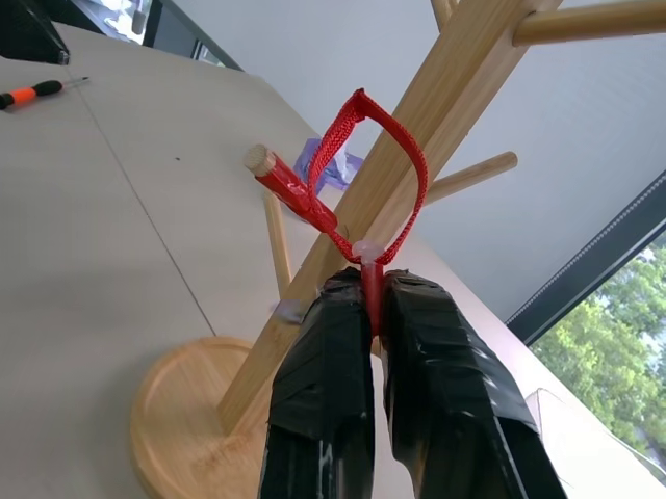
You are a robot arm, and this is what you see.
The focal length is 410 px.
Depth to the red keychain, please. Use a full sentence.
As far as I can tell, the red keychain is 167 mm from the camera.
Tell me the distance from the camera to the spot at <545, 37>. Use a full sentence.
The spot at <545, 37> lies at roughly 115 mm from the camera.
